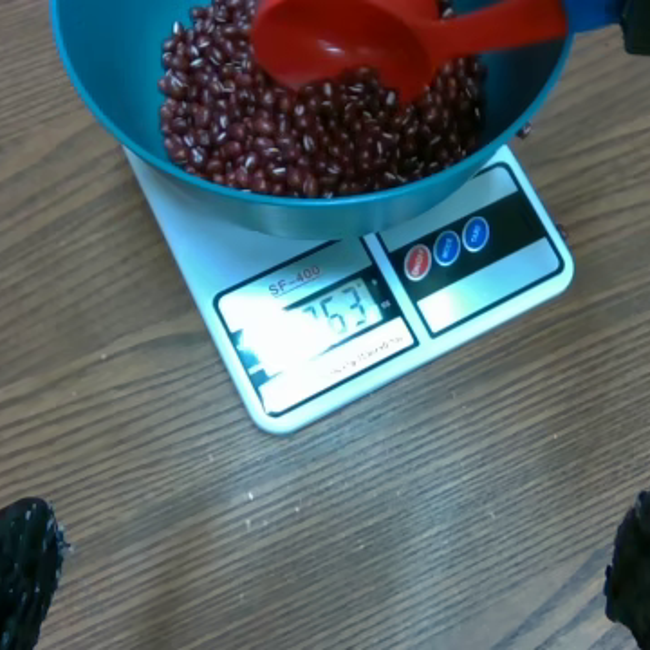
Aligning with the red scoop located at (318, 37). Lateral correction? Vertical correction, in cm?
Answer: 1.0 centimetres left and 7.3 centimetres up
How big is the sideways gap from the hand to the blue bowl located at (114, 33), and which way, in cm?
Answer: 8.5 centimetres left
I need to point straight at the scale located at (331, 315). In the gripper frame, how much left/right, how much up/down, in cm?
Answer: 0.6 centimetres left and 2.9 centimetres down
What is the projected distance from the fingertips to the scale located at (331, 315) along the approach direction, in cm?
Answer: 14.7 centimetres
